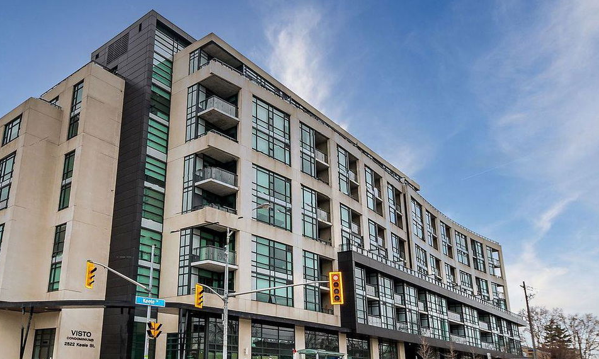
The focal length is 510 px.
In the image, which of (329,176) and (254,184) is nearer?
(254,184)

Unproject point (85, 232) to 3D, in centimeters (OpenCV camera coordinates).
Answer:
(-1639, 401, 3679)

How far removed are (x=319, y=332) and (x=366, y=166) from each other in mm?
22316

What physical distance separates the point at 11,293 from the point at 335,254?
2791cm

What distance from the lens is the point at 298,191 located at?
45782 millimetres

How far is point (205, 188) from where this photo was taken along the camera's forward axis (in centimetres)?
3953

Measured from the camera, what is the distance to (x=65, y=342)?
32.7 m

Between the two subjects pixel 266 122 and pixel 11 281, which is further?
pixel 266 122

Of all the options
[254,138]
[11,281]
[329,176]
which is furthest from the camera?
[329,176]

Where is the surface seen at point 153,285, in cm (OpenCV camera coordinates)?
(-1118, 814, 3744)

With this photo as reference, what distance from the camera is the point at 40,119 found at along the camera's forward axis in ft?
133

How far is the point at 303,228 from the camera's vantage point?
45166 millimetres

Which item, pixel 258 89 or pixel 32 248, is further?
pixel 258 89

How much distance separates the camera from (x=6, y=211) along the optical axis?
37264 mm

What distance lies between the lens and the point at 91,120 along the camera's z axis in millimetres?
39379

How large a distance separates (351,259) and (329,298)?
170 inches

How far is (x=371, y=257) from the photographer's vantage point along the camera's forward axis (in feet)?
169

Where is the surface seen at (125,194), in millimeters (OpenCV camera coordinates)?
(-13819, 1202, 38758)

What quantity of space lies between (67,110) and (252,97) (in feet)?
53.2

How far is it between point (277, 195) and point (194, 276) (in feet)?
35.6

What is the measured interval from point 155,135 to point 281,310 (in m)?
17.5

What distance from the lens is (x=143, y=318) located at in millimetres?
34608

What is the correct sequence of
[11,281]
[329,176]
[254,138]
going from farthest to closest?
[329,176] > [254,138] > [11,281]
